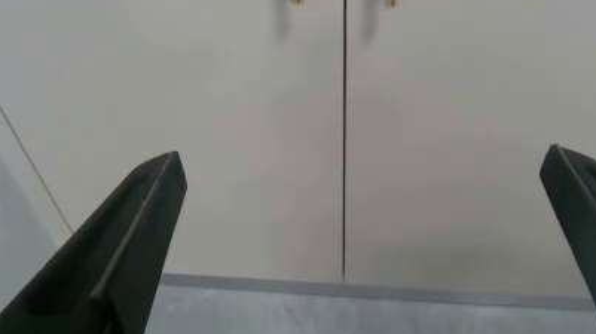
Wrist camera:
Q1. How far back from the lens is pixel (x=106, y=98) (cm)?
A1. Somewhere near 51.4 cm.

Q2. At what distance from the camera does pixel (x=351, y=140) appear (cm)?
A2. Approximately 50.8 cm.

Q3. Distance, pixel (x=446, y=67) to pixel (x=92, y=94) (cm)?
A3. They're about 35.8 cm apart.

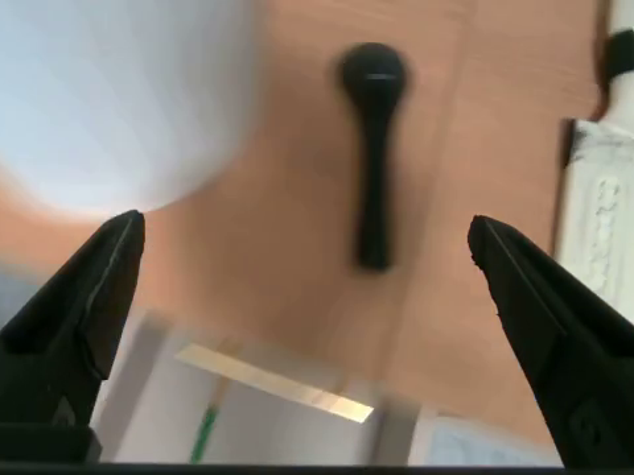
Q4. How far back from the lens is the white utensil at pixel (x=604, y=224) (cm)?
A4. Somewhere near 24.7 cm.

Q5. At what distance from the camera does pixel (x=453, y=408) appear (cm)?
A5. Approximately 20.2 cm.

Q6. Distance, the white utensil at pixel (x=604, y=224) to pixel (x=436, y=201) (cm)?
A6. They're about 9.3 cm apart.

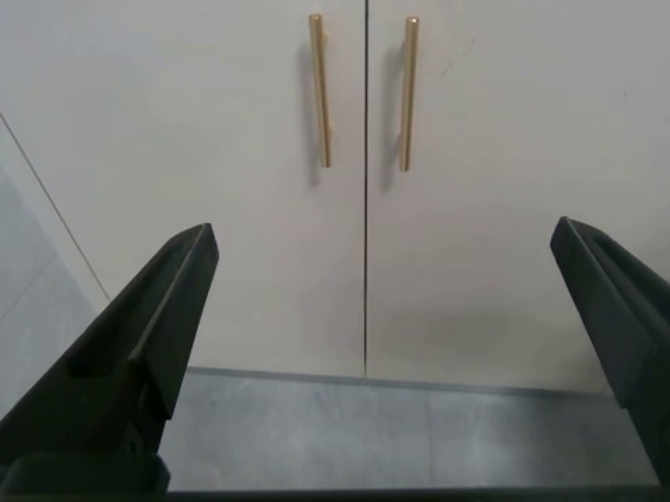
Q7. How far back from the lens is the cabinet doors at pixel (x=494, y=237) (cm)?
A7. Somewhere near 51.3 cm.

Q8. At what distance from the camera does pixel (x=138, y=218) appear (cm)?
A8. Approximately 54.9 cm.

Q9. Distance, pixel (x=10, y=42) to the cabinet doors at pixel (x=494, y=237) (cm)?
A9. They're about 52.0 cm apart.

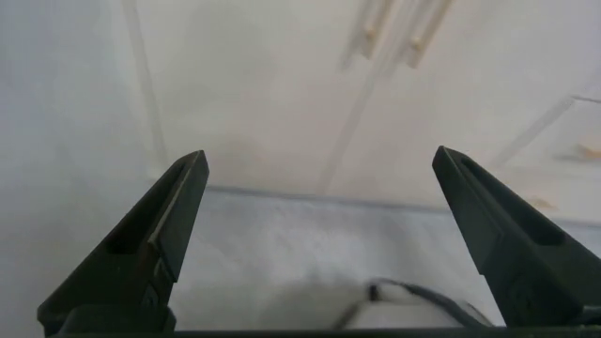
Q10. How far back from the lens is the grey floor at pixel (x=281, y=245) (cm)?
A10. Somewhere near 81.5 cm.

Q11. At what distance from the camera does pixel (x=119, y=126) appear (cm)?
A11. Approximately 53.6 cm.

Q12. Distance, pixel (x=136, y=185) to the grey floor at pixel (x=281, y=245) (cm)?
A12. They're about 38.3 cm apart.

